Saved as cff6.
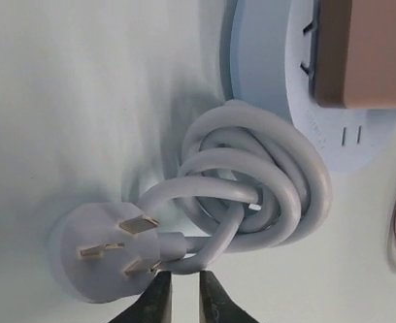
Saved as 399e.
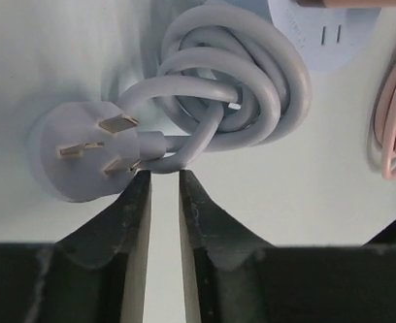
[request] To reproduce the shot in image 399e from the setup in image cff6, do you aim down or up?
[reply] down
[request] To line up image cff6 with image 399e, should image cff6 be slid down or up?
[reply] up
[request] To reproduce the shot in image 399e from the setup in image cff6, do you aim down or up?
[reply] down
